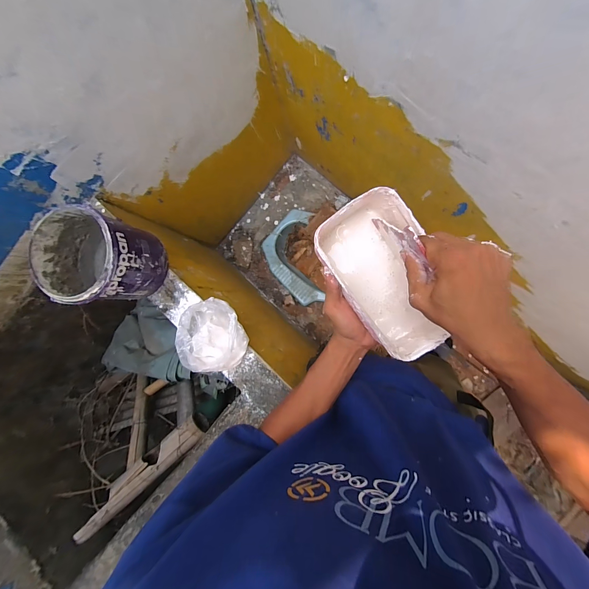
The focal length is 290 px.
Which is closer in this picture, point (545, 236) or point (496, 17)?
point (496, 17)

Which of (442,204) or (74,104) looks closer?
(74,104)

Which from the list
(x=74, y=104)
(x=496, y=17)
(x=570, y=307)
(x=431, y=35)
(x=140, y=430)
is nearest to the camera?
(x=496, y=17)

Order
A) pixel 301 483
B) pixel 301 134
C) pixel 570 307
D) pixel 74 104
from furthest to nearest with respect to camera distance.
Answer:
pixel 301 134, pixel 570 307, pixel 74 104, pixel 301 483

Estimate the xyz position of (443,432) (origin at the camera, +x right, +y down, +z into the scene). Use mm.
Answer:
(199, 184, 382)

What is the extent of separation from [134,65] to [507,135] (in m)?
0.753

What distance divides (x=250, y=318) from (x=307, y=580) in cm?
71.0

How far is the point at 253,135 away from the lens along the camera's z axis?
1.061 m

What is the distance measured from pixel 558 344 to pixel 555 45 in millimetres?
1025

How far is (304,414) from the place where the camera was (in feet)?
1.323

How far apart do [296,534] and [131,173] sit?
2.910 ft

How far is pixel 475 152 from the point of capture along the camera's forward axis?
577 mm

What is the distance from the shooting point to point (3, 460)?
88.5cm

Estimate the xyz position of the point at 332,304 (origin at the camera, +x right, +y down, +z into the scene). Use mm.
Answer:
(50, 13, 374)

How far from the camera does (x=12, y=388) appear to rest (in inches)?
38.88

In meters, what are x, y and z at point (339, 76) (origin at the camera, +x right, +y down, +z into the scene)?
(0.109, -0.528, 0.694)

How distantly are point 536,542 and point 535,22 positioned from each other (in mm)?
547

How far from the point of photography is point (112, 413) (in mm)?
1204

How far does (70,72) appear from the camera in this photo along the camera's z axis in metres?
0.545

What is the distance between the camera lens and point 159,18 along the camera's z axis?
58.9cm

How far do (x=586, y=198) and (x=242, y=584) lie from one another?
0.700 meters

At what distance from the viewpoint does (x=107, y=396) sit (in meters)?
1.322

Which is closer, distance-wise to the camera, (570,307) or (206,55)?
(206,55)
